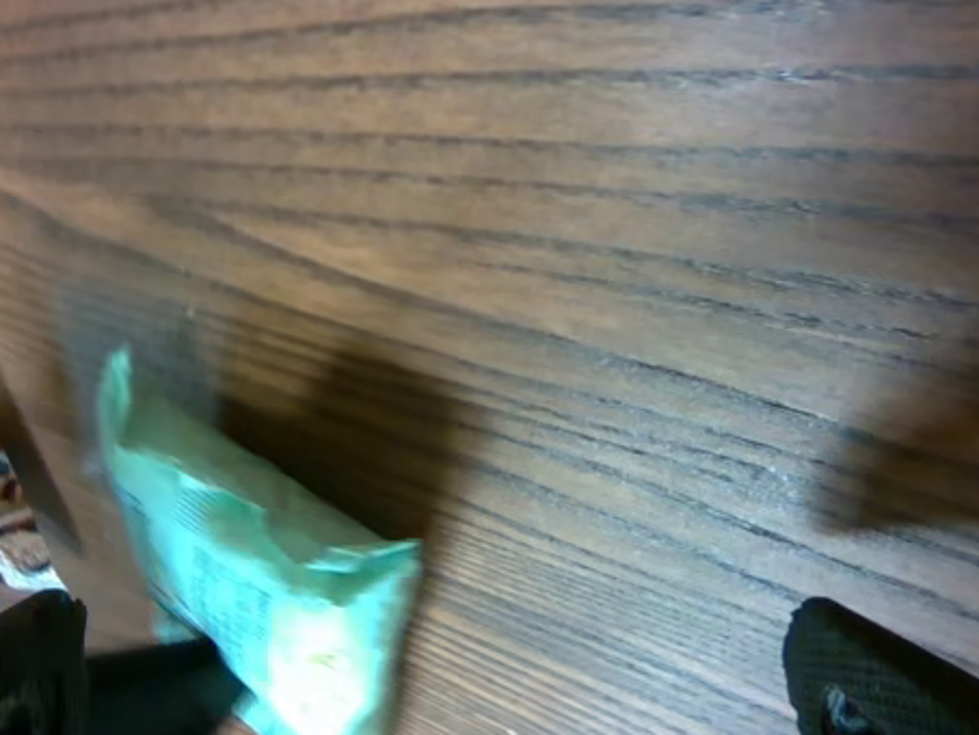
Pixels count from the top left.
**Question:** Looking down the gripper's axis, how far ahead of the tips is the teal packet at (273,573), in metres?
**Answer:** ~0.038 metres

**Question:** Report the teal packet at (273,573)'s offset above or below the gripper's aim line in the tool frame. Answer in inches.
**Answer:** down: 0.9 inches

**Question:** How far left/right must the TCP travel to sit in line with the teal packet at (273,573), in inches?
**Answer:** left: 1.4 inches

